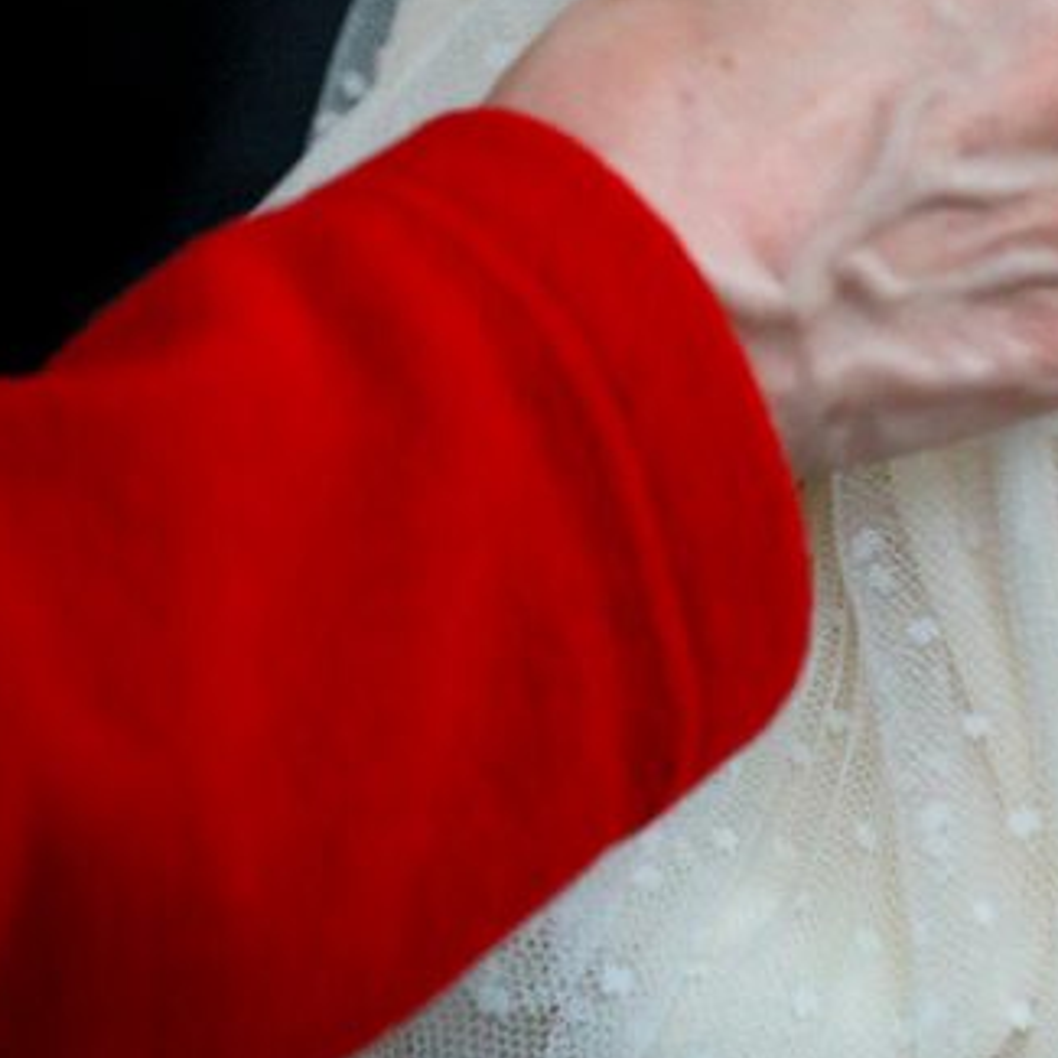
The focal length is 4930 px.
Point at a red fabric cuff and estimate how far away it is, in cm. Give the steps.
Pixel: (649, 411)
Opposite edges: (502, 112), (776, 708)
Size in the image = √((776 − 502)² + (708 − 112)²) = 656 px
Physical size ≈ 9.6 cm
Depth = focal length × physical size / size in the image = 4930 × 9.6 / 656 = 72.1 cm
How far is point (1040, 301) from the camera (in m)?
0.783
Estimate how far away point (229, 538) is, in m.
0.703
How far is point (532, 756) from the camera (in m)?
0.717
